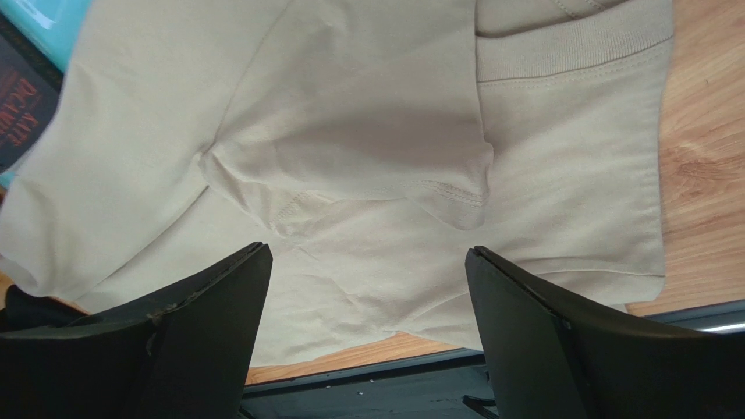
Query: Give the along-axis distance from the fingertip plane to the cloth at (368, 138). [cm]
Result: 9.8 cm.
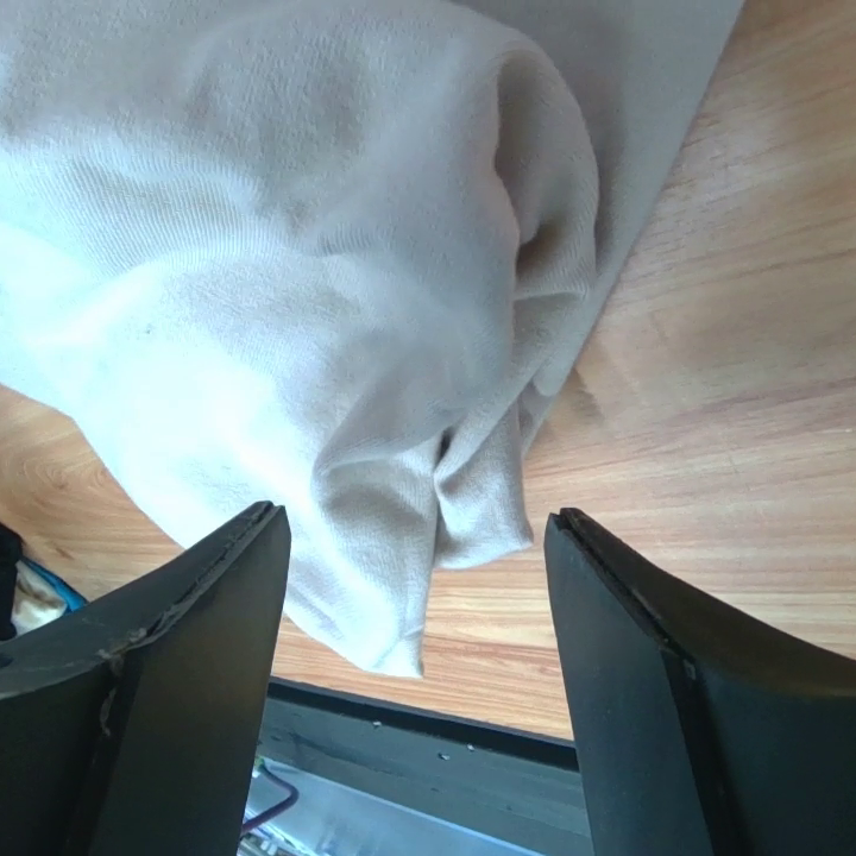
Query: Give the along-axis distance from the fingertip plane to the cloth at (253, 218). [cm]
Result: 3.3 cm.
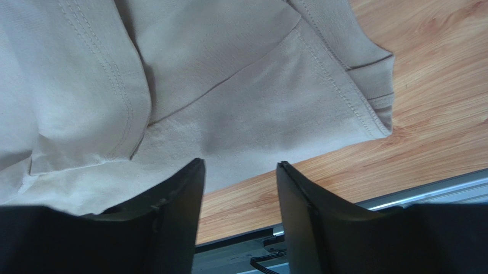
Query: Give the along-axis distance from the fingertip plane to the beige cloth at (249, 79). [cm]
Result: 5.3 cm.
